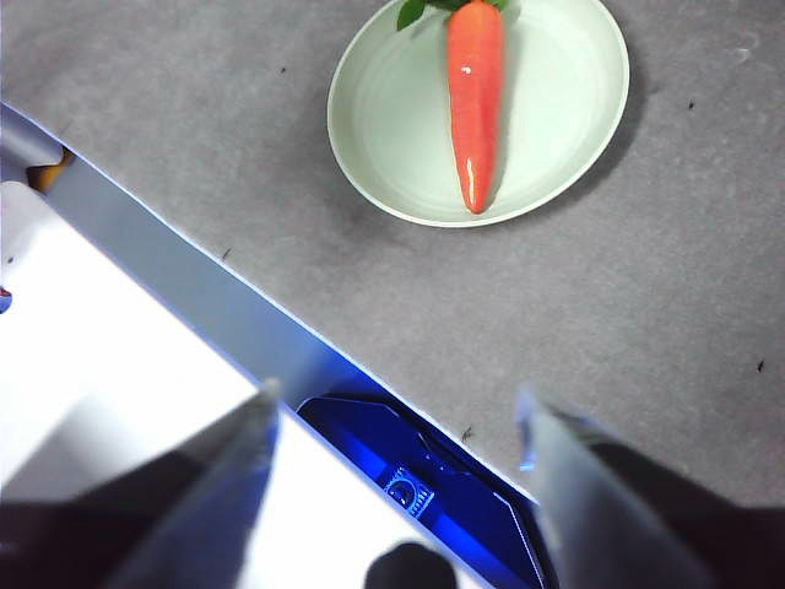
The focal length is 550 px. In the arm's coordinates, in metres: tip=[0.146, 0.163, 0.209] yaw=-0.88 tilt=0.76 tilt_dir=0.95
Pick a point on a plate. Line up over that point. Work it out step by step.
Plate: pixel (552, 111)
Going straight down, the gripper lands at: (480, 458)
Offset right in the picture ≈ 0.057 m
Offset up in the picture ≈ 0.220 m
Picture right, in the arm's axes = (cos(yaw), sin(yaw)) = (cos(-0.88), sin(-0.88)) = (0.637, -0.771)
Picture up, in the arm's axes = (-sin(yaw), cos(yaw)) = (0.771, 0.637)
Move = offset right * picture right + offset up * picture up = 0.057 * (0.637, -0.771) + 0.220 * (0.771, 0.637) = (0.206, 0.096) m
Goal = tip + move = (0.146, 0.163) + (0.206, 0.096) = (0.352, 0.259) m
Length of the move = sqrt(0.206^2 + 0.096^2) = 0.227 m
Lined up to begin with (within 0.02 m)? 0.227 >= 0.02, so no
